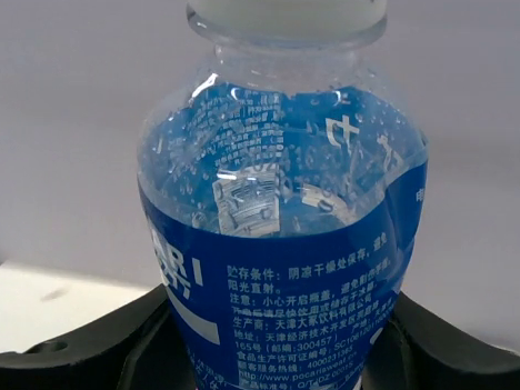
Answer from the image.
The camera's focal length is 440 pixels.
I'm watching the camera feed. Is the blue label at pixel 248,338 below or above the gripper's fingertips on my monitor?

below

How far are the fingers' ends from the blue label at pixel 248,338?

0.048 m

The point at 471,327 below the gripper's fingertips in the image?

yes

